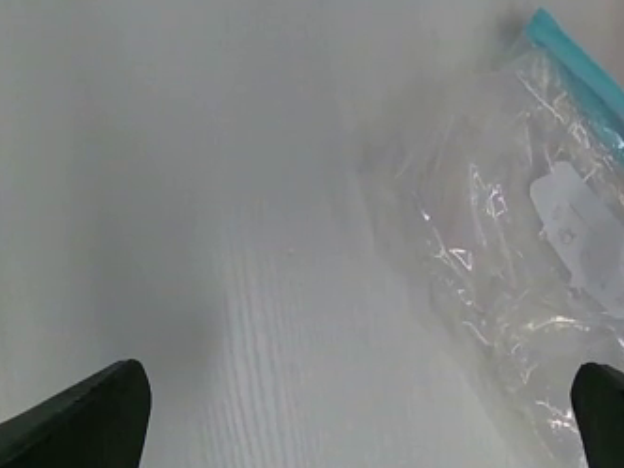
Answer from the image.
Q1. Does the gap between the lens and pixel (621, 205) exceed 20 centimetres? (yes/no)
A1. yes

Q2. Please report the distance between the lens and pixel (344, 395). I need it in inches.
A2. 13.1 inches

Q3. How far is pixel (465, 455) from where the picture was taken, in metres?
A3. 0.347 metres

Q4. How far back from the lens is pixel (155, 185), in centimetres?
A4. 31.4 centimetres

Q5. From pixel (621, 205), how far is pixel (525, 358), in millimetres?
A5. 100 millimetres

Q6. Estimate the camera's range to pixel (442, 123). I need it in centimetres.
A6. 35.4 centimetres

